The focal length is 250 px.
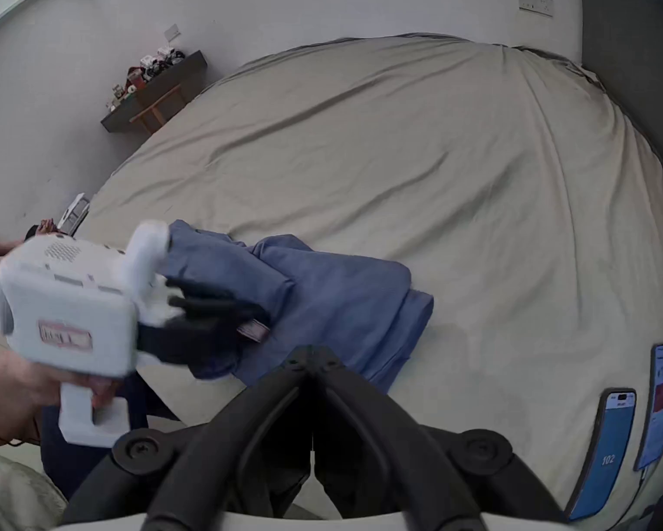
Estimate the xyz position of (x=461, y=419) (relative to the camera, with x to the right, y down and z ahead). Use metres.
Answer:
(0.118, 0.138, 0.176)

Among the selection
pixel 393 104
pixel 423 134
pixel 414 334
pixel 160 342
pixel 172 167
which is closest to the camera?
pixel 160 342

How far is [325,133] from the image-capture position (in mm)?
430

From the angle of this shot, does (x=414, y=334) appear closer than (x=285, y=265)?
Yes

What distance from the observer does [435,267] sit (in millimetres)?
250

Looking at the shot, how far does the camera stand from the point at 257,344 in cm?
20.8

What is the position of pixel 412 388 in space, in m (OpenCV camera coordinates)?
(0.074, 0.111, 0.200)

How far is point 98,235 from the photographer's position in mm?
494

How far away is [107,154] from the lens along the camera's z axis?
4.503 feet

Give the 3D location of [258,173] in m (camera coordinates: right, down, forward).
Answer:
(-0.129, -0.164, 0.408)

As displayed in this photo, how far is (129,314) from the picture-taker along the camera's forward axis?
0.381 feet

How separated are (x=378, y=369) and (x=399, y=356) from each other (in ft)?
0.070

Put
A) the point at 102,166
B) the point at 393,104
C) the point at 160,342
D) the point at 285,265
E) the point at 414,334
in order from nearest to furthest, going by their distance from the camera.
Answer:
1. the point at 160,342
2. the point at 414,334
3. the point at 285,265
4. the point at 393,104
5. the point at 102,166

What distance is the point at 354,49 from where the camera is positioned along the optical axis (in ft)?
2.536

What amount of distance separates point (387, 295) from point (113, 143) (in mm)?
2484

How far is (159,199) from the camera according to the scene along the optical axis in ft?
1.543

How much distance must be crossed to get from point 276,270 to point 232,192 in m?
0.244

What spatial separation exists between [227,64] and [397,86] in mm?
1440

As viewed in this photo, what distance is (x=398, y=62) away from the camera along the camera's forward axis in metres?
0.580

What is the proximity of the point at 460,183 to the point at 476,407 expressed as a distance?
0.883ft

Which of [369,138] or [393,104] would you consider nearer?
[369,138]

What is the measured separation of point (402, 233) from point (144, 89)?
65.81 inches

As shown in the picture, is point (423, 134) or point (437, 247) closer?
point (437, 247)
